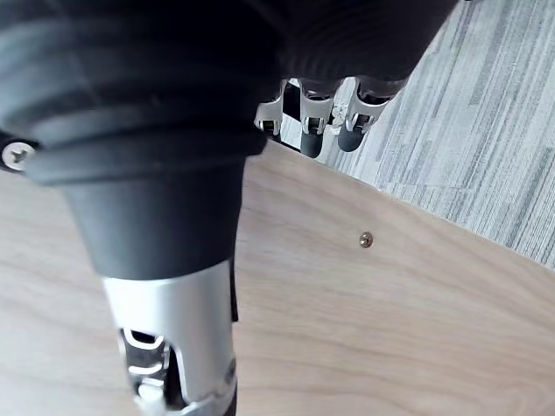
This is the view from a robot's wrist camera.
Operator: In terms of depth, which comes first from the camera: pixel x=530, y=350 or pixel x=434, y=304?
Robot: pixel x=434, y=304
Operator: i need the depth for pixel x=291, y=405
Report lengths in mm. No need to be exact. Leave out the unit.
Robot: 146
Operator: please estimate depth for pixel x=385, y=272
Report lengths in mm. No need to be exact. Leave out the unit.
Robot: 167
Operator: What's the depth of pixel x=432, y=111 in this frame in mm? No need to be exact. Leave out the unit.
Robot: 922
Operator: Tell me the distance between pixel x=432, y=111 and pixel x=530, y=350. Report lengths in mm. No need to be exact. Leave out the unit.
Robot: 885
